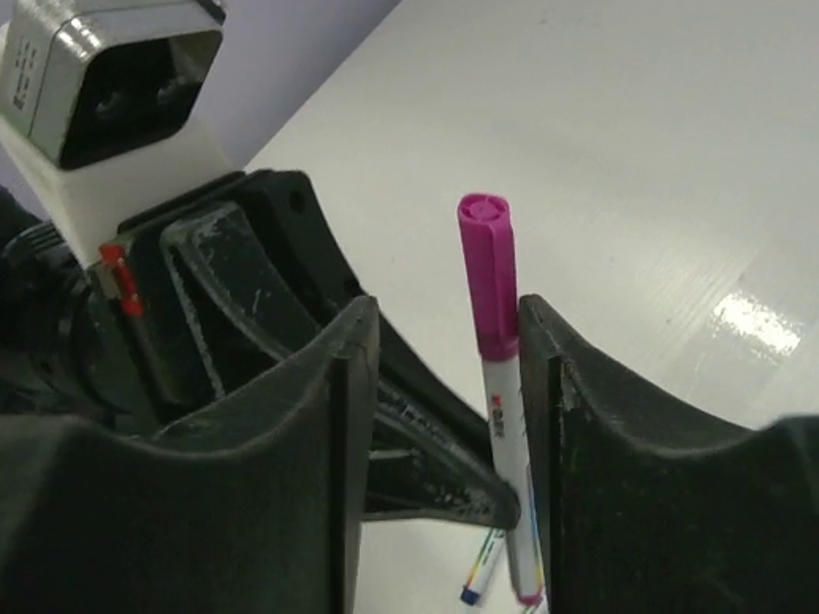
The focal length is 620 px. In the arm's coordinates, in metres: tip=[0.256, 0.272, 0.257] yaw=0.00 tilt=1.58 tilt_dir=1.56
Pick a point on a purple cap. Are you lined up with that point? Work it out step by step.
Purple cap: at (485, 222)
Going straight down, the gripper lands at: (466, 325)
Offset right in the picture ≈ 0.018 m
Offset up in the picture ≈ 0.009 m
Picture right, in the arm's axes = (cos(yaw), sin(yaw)) = (cos(0.00), sin(0.00)) = (1.000, 0.000)
Picture up, in the arm's axes = (-sin(yaw), cos(yaw)) = (0.000, 1.000)
Move = offset right × picture right + offset up × picture up = 0.018 × (1.000, 0.000) + 0.009 × (0.000, 1.000) = (0.018, 0.009) m
Target = tip + move = (0.256, 0.272) + (0.018, 0.009) = (0.274, 0.281) m
Length of the move = √(0.018² + 0.009²) = 0.02012 m
Lined up (within 0.02 m)? 0.02012 ≥ 0.02, so no
